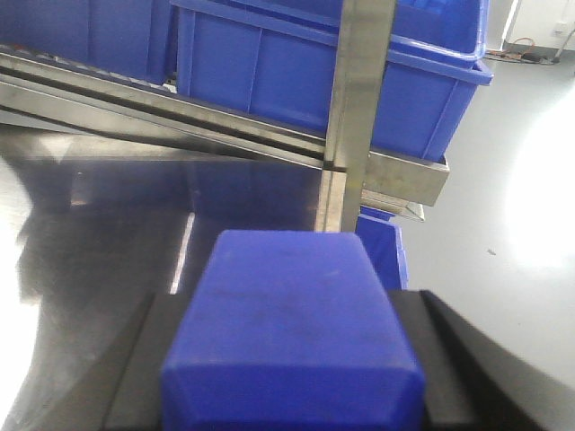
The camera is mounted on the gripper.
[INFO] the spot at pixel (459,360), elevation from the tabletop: 23.6cm.
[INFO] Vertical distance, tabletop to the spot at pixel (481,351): 23.9cm.
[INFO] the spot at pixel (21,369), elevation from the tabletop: 0.0cm.
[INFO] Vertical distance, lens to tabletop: 30.3cm.
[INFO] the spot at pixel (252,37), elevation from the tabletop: 15.8cm.
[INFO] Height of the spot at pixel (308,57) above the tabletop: 13.9cm.
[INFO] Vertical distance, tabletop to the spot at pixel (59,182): 0.0cm.
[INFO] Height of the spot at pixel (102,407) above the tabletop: 23.3cm.
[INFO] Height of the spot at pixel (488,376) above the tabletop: 24.2cm.
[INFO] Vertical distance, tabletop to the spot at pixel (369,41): 18.6cm.
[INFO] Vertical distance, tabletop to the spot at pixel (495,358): 24.0cm.
